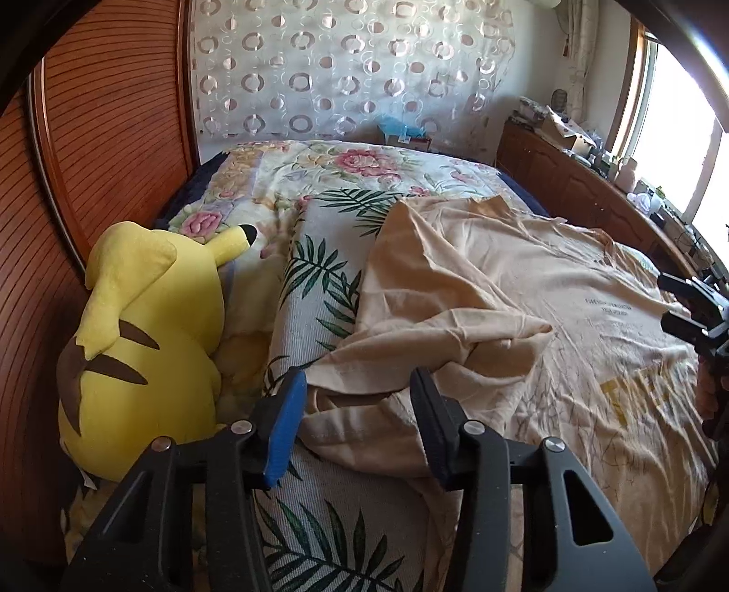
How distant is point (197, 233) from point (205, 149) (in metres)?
1.597

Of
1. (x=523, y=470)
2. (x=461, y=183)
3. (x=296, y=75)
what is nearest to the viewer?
(x=523, y=470)

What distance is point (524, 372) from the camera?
0.147 m

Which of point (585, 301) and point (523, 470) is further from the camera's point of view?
point (585, 301)

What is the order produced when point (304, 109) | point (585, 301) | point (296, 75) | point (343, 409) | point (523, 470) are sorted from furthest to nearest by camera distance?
point (304, 109) → point (296, 75) → point (585, 301) → point (343, 409) → point (523, 470)

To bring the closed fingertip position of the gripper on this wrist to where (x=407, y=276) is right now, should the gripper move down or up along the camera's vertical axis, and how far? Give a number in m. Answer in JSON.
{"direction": "up", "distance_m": 0.057}

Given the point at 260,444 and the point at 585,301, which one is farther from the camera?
the point at 585,301

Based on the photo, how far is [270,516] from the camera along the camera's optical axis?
10.0cm

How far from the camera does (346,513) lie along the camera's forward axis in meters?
0.105

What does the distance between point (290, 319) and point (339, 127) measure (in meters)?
1.925

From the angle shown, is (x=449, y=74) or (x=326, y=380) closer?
(x=326, y=380)

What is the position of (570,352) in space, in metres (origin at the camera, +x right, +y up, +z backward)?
(0.172, -0.037, -0.178)

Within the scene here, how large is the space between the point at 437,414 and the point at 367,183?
946 millimetres

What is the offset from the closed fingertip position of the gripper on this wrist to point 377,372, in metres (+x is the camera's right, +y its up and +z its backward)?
(0.011, 0.000, -0.019)

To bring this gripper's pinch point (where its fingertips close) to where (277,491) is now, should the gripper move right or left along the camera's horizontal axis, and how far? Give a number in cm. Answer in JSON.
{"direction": "left", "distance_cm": 3.7}

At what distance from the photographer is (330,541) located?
0.095 meters

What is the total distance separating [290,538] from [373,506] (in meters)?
0.042

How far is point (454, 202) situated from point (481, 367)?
0.684ft

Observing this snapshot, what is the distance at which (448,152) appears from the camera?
1.818m

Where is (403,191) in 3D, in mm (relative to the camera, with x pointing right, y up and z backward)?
(157, 394, -896)

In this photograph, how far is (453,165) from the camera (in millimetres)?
1180

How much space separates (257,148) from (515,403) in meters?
1.244

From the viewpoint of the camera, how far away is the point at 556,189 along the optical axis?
1.344 m

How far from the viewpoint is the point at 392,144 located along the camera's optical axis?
62.54 inches

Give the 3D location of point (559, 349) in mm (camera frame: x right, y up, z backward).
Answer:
(160, -34, -179)

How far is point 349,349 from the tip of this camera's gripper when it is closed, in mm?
26

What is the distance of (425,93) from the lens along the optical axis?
1.495 meters
